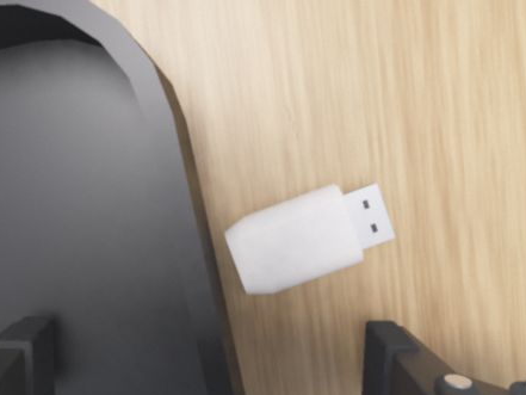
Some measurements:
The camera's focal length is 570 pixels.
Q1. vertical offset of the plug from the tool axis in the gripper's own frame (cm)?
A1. Up: 3.2 cm

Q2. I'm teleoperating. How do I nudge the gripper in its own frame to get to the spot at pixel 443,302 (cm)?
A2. Right: 6.1 cm, up: 1.3 cm and forward: 0.7 cm

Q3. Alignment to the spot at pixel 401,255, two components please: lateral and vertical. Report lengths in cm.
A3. Right: 4.9 cm and up: 2.5 cm

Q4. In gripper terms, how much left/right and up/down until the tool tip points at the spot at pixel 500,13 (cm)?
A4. Right: 7.0 cm and up: 8.4 cm

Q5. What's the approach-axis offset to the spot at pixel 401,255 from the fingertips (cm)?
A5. 0.7 cm

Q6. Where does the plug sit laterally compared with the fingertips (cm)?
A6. Right: 2.3 cm

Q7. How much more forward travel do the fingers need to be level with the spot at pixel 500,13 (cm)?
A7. 0.8 cm

